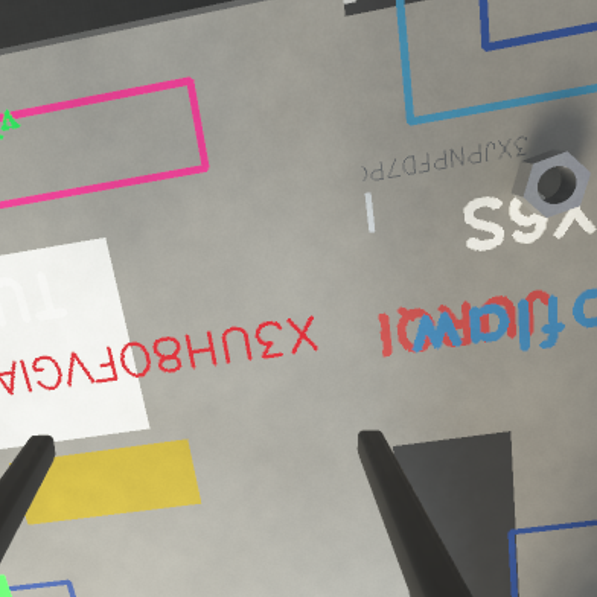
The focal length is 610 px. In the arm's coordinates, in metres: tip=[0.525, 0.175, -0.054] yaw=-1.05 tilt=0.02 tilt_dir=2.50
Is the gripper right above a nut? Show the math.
Nut: at (564, 192)
Where the gripper would land: (211, 390)
Error right in the picture ≈ 0.103 m
Error up in the picture ≈ 0.062 m
Picture right, in the arm's axes = (cos(yaw), sin(yaw)) = (cos(-1.05), sin(-1.05)) = (0.498, -0.867)
Picture up, in the arm's axes = (-sin(yaw), cos(yaw)) = (0.867, 0.498)
Move = error right × picture right + error up × picture up = 0.103 × (0.498, -0.867) + 0.062 × (0.867, 0.498) = (0.105, -0.058) m
Target = tip + move = (0.525, 0.175) + (0.105, -0.058) = (0.630, 0.117) m
Distance to move = √(0.105² + (-0.058)²) = 0.120 m
Lined up (within 0.02 m)? 0.120 ≥ 0.02, so no
